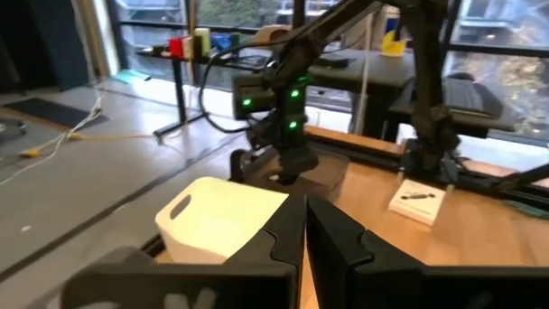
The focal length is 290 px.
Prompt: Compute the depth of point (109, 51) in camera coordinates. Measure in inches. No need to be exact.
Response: 172

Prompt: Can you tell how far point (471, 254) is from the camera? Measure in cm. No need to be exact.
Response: 48

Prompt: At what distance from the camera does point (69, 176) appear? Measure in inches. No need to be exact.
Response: 89

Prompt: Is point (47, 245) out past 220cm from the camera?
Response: No

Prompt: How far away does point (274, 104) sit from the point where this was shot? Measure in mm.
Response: 507

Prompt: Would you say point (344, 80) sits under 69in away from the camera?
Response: Yes

